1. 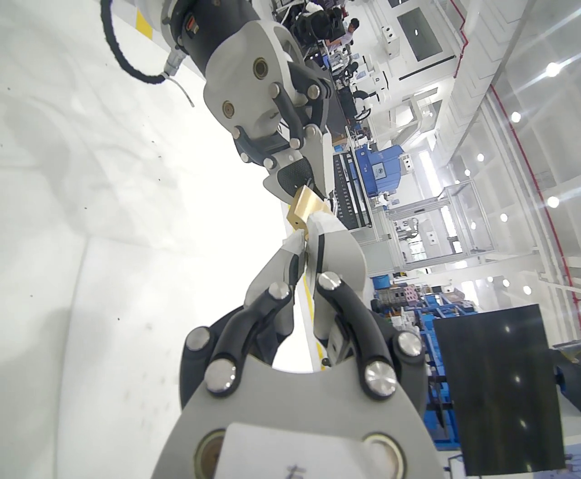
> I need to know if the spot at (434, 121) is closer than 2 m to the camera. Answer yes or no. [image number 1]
no
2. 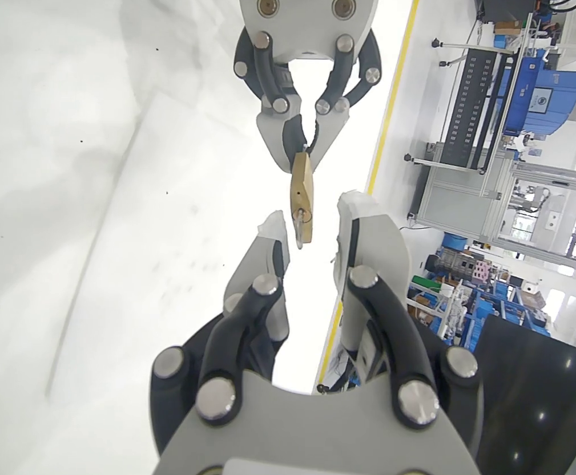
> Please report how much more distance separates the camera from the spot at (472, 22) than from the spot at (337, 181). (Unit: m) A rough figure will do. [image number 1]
Taking the spot at (337, 181) as the reference, the spot at (472, 22) is farther away by 0.7 m.
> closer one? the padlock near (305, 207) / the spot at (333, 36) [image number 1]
The padlock near (305, 207) and the spot at (333, 36) differ in depth, and the closer of them is the padlock near (305, 207).
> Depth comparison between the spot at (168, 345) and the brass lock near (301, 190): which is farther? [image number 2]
Between the spot at (168, 345) and the brass lock near (301, 190), the more distant from the lens is the spot at (168, 345).
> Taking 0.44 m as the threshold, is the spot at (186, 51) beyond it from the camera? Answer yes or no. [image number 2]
no
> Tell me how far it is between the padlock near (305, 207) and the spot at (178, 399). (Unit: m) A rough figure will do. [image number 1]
Between the padlock near (305, 207) and the spot at (178, 399), the distance is 0.3 m.
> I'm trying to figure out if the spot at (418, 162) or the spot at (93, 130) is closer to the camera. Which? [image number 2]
Between the spot at (418, 162) and the spot at (93, 130), the one that comes first in depth is the spot at (93, 130).
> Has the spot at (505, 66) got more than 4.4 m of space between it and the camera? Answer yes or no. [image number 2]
no
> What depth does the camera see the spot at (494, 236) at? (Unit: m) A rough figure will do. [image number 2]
The spot at (494, 236) appears at a camera distance of 2.5 m.
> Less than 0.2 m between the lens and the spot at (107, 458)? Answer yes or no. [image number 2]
no
